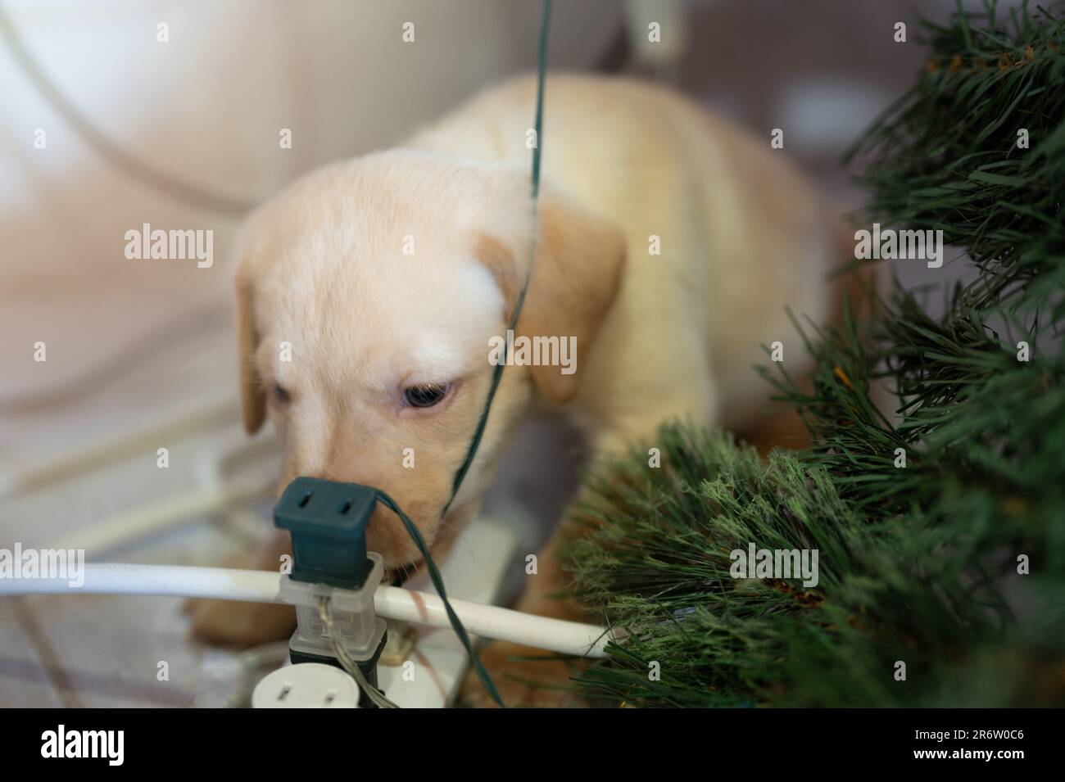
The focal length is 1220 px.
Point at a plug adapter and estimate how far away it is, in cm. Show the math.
Location: (307, 689)
Opposite edges: (251, 693), (358, 686)
Size in the image = √((358 - 251)² + (693 - 686)²) = 107 px
True size ≈ 3.4 cm
Depth = focal length · true size / size in the image = 1220 · 3.4 / 107 = 38.8 cm
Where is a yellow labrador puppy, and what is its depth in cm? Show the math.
Location: (459, 266)
Opposite edges: (246, 420), (795, 176)
Size in the image = √((795 - 246)² + (420 - 176)²) = 601 px
True size ≈ 24.2 cm
Depth = focal length · true size / size in the image = 1220 · 24.2 / 601 = 49.1 cm
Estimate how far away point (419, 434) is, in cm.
45.9
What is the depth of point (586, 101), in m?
0.587
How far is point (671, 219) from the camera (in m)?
0.573
